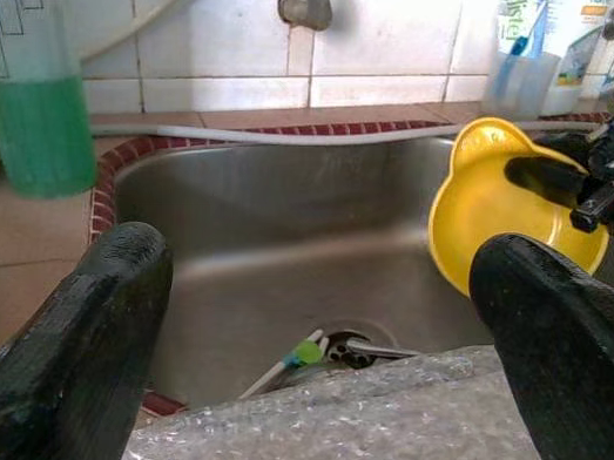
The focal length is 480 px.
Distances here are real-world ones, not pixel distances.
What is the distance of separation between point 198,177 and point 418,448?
360 millimetres

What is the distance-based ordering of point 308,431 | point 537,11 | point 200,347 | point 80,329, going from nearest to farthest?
point 80,329 < point 308,431 < point 200,347 < point 537,11

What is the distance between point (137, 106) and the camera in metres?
0.496

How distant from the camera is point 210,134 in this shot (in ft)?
1.491

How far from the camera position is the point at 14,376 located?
5.7 cm

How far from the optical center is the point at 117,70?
18.56 inches

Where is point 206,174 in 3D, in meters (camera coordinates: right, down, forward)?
(-0.101, -0.056, 0.467)

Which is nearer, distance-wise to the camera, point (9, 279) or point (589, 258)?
point (9, 279)

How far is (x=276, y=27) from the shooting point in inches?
20.13

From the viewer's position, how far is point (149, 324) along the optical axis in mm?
86

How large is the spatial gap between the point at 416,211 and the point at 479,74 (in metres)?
0.222

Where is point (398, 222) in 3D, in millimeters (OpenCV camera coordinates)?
(113, -9, 584)

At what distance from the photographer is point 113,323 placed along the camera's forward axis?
70mm

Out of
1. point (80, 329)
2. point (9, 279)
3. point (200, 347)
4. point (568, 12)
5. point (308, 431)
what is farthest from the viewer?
point (568, 12)

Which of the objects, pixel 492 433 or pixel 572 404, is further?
pixel 492 433

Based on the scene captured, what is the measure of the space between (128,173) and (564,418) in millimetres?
393

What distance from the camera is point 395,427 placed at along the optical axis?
6.56 inches

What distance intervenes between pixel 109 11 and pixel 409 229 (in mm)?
406

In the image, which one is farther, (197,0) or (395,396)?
(197,0)

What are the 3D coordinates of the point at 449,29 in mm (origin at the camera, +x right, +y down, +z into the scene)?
(178, -251, 592)

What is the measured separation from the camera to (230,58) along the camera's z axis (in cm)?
50.9

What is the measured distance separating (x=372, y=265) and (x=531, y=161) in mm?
281

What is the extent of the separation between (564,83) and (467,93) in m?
0.115
